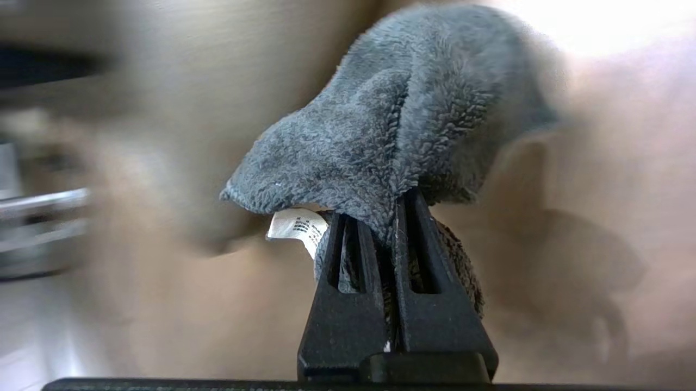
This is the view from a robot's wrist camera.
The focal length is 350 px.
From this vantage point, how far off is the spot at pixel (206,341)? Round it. 63 centimeters
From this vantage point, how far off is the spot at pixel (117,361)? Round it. 109 centimeters
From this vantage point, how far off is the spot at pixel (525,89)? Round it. 13 centimeters
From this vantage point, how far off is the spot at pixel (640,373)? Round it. 21 centimeters
